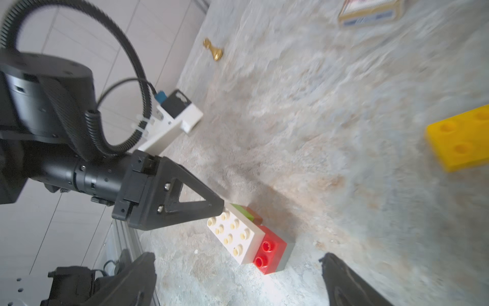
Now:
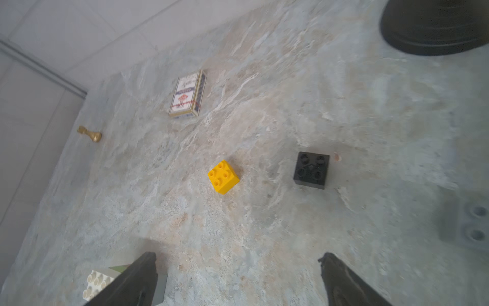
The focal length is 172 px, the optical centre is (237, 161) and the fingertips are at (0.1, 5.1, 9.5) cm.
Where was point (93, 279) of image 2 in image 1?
[220, 213]
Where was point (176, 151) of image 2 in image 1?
[336, 80]
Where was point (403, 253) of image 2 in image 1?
out of view
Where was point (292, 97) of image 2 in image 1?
out of view
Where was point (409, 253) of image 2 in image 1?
out of view
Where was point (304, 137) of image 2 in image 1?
out of view
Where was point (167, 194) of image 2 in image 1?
[309, 141]
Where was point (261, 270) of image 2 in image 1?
out of view
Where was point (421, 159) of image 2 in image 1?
out of view
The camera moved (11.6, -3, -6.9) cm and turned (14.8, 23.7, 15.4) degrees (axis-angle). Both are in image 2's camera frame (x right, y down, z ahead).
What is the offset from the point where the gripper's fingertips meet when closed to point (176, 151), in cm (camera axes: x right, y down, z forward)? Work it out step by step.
Match in image 1: (336, 80)
Lens distortion: small
Corrected for the turn = (336, 80) rotated by (-14.8, -23.7, -15.4) degrees = (238, 125)
Parallax in x = 238 - 176 = 62 px
Pixels from centre = 238 - 237 = 1 px
Depth = (focal length * move right - pixels from centre * move ahead) / parallax = (172 * 11.6 - 1 * (-6.9)) / 62 = (1995.2 - (-6.9)) / 62 = 2002.1 / 62 = 32.3 cm
Right of the camera ~ -11.3 cm
Down from the camera ~ -1.8 cm
Offset = (right, down, depth) - fingertips = (-11.3, -1.8, 32.3) - (0.1, 5.1, 9.5) = (-11.4, -6.9, 22.8) cm
Between the fingers? no
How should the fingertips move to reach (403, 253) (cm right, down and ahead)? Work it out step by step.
Match in image 1: out of view, so can't triangulate
Depth by eye ~ 15.0 cm
Right of the camera ~ 14.7 cm
Down from the camera ~ 7.4 cm
Offset = (right, down, depth) - fingertips = (14.7, 7.4, 15.0) - (0.1, 5.1, 9.5) = (14.6, 2.3, 5.5) cm
Between the fingers? no
